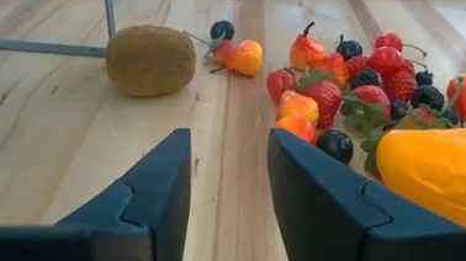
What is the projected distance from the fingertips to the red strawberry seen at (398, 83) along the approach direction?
20.7 centimeters
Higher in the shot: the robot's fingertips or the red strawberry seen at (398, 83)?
the red strawberry seen at (398, 83)
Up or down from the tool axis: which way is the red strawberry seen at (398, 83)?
down
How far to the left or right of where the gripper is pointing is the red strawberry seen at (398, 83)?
15.1 centimeters to the right
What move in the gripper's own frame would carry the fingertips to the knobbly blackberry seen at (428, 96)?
16.8 centimeters to the right, 6.6 centimeters down and 19.2 centimeters forward
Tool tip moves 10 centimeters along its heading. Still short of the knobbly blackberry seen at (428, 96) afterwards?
yes
